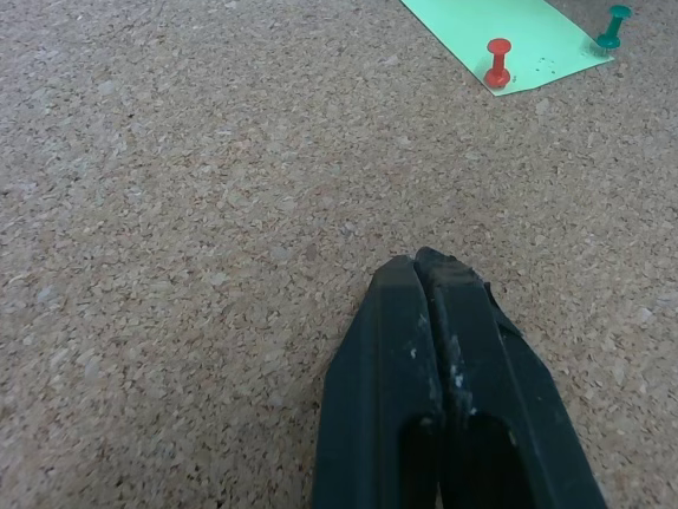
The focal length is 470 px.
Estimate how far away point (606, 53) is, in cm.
16.0
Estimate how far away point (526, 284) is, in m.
0.11
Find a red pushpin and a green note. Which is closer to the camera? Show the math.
Red pushpin: pixel (497, 78), depth: about 14.3 cm
Green note: pixel (465, 13), depth: about 16.8 cm
Depths: 14.3 < 16.8
Answer: red pushpin
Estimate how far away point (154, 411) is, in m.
0.09
